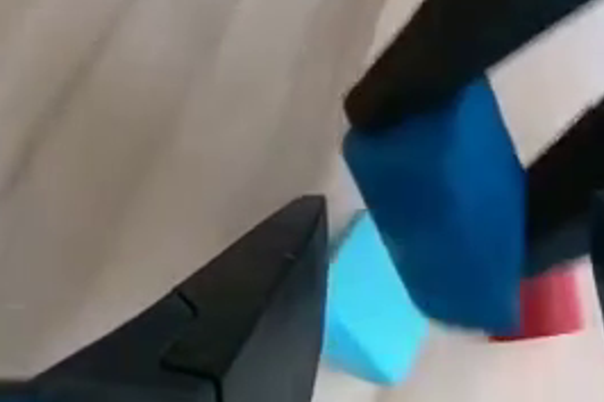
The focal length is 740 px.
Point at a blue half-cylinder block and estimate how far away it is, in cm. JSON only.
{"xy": [437, 171], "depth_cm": 11.3}
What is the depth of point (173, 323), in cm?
6.7
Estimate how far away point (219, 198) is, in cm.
18.6
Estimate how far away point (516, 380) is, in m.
0.249
